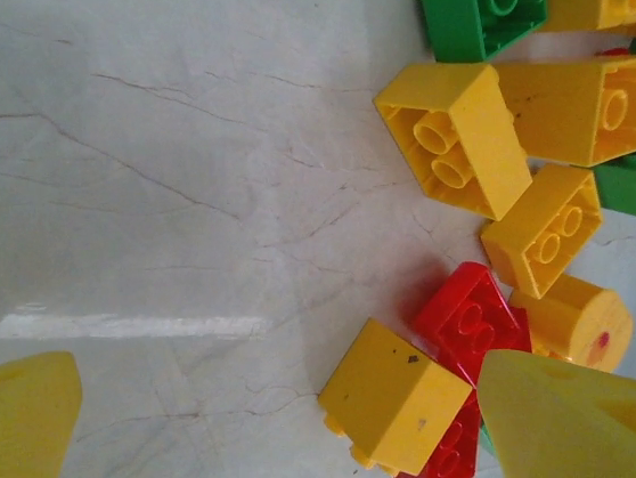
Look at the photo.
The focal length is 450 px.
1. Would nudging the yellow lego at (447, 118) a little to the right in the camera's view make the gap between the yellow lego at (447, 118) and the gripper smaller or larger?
larger
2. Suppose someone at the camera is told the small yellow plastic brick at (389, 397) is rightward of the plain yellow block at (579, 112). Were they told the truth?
no
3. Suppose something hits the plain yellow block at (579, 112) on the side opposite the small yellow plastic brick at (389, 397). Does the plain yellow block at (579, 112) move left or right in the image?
left
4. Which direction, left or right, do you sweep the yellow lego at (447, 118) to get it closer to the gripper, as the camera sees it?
left
